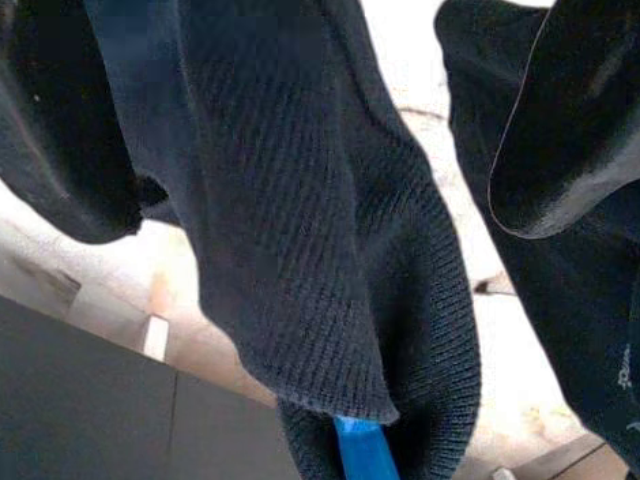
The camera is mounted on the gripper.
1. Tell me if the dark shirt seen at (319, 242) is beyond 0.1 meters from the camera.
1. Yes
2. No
2
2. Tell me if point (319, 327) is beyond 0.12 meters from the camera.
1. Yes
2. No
2
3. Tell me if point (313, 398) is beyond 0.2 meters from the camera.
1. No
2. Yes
1
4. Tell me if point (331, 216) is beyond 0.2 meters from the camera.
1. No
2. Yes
1
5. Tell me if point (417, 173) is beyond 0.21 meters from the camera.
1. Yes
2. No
2
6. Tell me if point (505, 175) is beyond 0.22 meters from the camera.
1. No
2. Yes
1
